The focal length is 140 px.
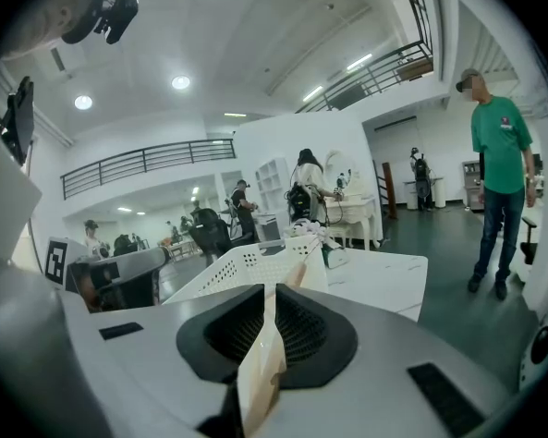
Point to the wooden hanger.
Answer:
(261,363)

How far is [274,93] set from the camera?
5.26 metres

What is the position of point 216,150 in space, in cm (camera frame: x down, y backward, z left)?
(-241.3, -436.2, 199.9)

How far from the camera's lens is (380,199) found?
1.83 metres

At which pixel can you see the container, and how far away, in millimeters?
(236, 265), 404 millimeters

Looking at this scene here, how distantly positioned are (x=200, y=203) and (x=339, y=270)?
4.70 m

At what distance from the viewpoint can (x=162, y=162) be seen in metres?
3.39

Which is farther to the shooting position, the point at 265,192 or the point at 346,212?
the point at 265,192

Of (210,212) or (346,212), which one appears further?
(346,212)

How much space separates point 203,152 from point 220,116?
1.89 meters

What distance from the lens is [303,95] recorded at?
559.8 centimetres

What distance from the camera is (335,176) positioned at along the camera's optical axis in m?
2.17

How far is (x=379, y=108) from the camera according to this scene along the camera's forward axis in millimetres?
2192

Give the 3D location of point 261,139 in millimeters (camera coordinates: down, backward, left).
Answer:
(-2111, -3363, 333)

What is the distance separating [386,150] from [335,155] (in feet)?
8.22

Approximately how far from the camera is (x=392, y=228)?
2321 mm

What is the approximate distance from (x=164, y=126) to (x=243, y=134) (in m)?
2.72

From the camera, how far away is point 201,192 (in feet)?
14.00
